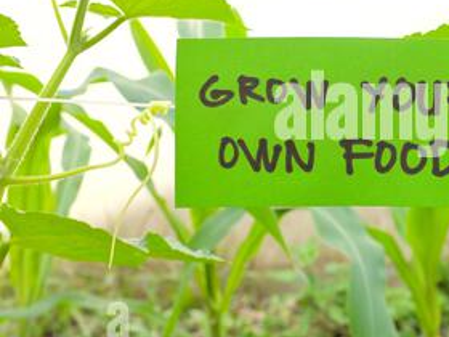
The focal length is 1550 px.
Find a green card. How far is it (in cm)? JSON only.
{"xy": [339, 122], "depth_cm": 105.0}
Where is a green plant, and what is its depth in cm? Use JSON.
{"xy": [419, 262], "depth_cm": 173.4}
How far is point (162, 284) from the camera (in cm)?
209.2
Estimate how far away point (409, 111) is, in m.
1.050
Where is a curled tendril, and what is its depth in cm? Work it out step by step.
Position in the image: (151, 169)
Opposite edges: (108, 268), (154, 101)
Size in pixels = √((154 - 108)² + (268 - 101)²) = 173 px
True size ≈ 11.5 cm
Depth = focal length · true size / size in pixels = 1550 · 11.5 / 173 = 103.0 cm
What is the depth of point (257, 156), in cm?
104.4
